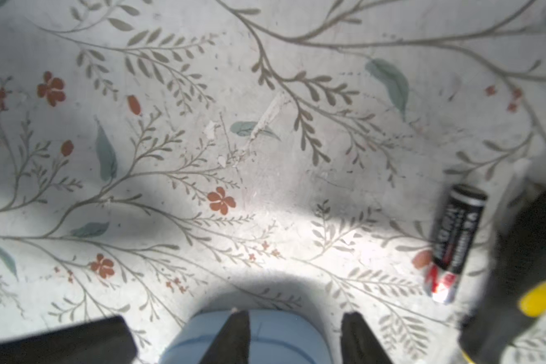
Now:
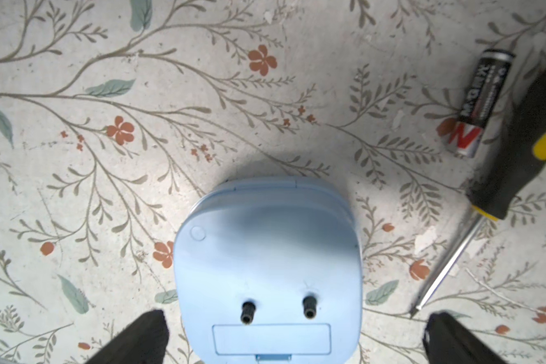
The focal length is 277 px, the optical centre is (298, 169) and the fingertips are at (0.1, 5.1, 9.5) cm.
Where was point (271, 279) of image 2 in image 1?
out of view
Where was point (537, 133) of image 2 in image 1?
[521, 288]
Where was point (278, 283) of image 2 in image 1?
out of view
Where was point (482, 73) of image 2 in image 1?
[451, 214]
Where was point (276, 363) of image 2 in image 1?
out of view
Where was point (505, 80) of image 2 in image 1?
[480, 219]
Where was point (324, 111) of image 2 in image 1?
[288, 246]
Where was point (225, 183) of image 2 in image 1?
[199, 316]
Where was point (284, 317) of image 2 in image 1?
out of view
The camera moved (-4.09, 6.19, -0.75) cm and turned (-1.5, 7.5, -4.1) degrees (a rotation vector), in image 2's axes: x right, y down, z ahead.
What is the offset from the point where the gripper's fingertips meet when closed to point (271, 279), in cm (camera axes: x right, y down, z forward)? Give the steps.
In image 1: out of view, so can't triangulate
Estimated depth ≈ 13.0 cm
Right of the camera ≈ -1.3 cm
Down from the camera ≈ 4.9 cm
From the fingertips = (right, down, depth) - fingertips = (-1.3, 4.9, 13.0) - (0.1, 5.1, 9.5) = (-1.4, -0.2, 3.5) cm
If I closed now, would that point be between the fingertips? no
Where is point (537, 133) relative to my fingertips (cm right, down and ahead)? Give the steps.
In image 1: (521, 288)
Lens distortion: small
With the camera's turn undone = (521, 288) rotated by (1.5, -7.5, 4.1) degrees = (457, 283)
Shift in y = 283 - 133 = 150 px
Pixels from centre = 283 - 169 = 114 px
Depth = (focal length · move down - pixels from centre · move ahead) / shift = (277 · 6.19 - 114 · (-0.75)) / 150 = (1714.63 - (-85.5)) / 150 = 1800.13 / 150 = 12.0 cm
Right of the camera = (x - centre x) · depth / focal length = (537 - 298) · 12.0 / 277 = 10.4 cm
Down from the camera = (y - centre y) · depth / focal length = (133 - 169) · 12.0 / 277 = -1.6 cm
From the fingertips = (right, down, depth) - fingertips = (10.4, -1.6, 12.0) - (0.1, 5.1, 9.5) = (10.3, -6.7, 2.5) cm
If I closed now, would that point be between the fingertips? no
